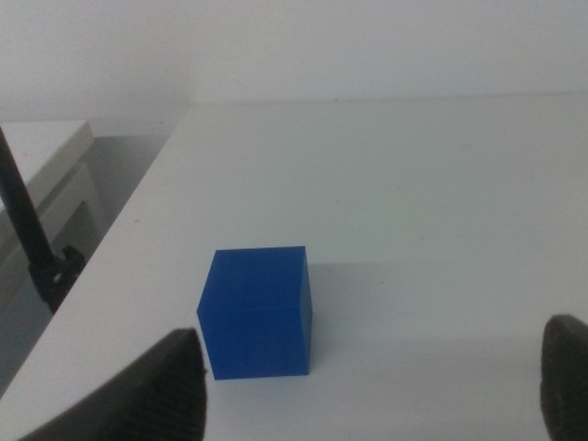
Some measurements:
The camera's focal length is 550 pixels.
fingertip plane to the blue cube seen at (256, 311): 13.4 cm.
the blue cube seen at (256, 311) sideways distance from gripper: 5.3 cm to the left.
